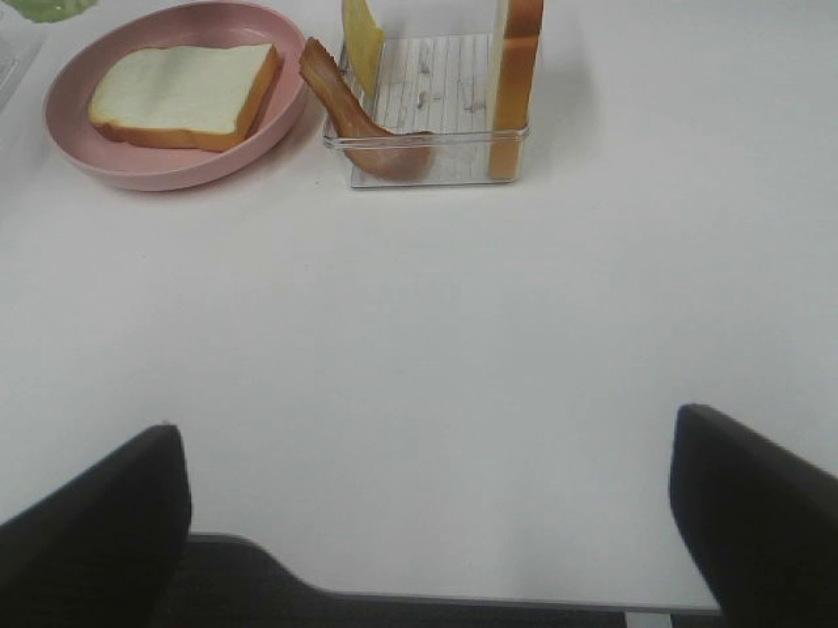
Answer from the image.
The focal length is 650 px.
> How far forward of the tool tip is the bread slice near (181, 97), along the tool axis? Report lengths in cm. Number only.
41.1
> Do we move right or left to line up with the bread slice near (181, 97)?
left
